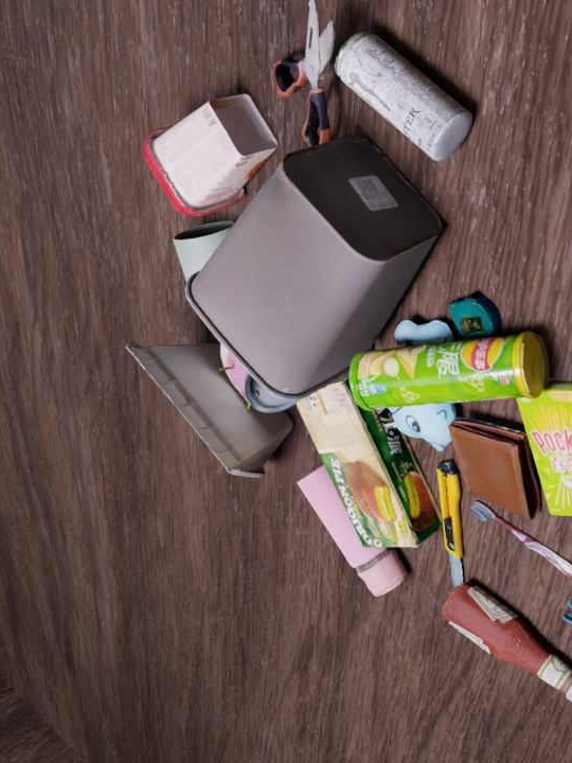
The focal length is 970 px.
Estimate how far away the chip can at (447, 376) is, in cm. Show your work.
Opposite edges: (348, 378), (548, 363)
Real span across the view: about 22.0 cm
Apparent span = sqrt((548 - 348)^2 + (378 - 363)^2) = 201 px
Depth = focal length * real span / apparent span = 970 * 22.0 / 201 = 106.2 cm
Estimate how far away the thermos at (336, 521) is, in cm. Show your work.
Opposite edges: (311, 473), (394, 589)
Real span across the view: about 20.3 cm
Apparent span = sqrt((394 - 311)^2 + (589 - 473)^2) = 143 px
Depth = focal length * real span / apparent span = 970 * 20.3 / 143 = 137.7 cm
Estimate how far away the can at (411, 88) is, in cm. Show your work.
Opposite edges: (342, 45), (460, 146)
Real span across the view: about 15.6 cm
Apparent span = sqrt((460 - 342)^2 + (146 - 45)^2) = 155 px
Depth = focal length * real span / apparent span = 970 * 15.6 / 155 = 97.6 cm
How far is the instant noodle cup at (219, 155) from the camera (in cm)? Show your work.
Opposite edges: (160, 186), (269, 127)
Real span across the view: about 15.0 cm
Apparent span = sqrt((269 - 160)^2 + (186 - 127)^2) = 124 px
Depth = focal length * real span / apparent span = 970 * 15.0 / 124 = 117.3 cm
